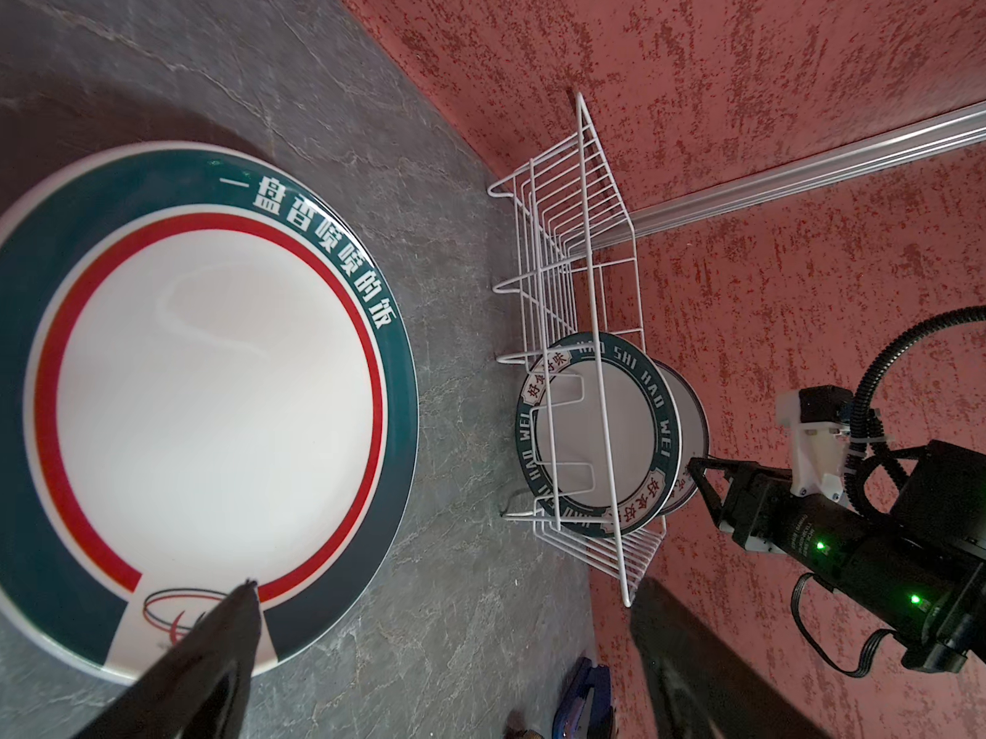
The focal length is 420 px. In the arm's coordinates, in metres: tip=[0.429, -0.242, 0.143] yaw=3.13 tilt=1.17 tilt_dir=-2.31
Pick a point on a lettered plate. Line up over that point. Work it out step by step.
Lettered plate: at (174, 396)
Spot straight below the gripper: (171, 569)
Error right in the picture ≈ -0.007 m
Error up in the picture ≈ 0.061 m
Picture right, in the arm's axes = (cos(yaw), sin(yaw)) = (cos(3.13), sin(3.13)) = (-1.000, 0.012)
Picture up, in the arm's axes = (-sin(yaw), cos(yaw)) = (-0.012, -1.000)
Move = error right × picture right + error up × picture up = -0.007 × (-1.000, 0.012) + 0.061 × (-0.012, -1.000) = (0.006, -0.061) m
Target = tip + move = (0.429, -0.242) + (0.006, -0.061) = (0.435, -0.303) m
Length of the move = √(0.006² + (-0.061)²) = 0.061 m
Already lined up (within 0.02 m)? 0.061 ≥ 0.02, so no
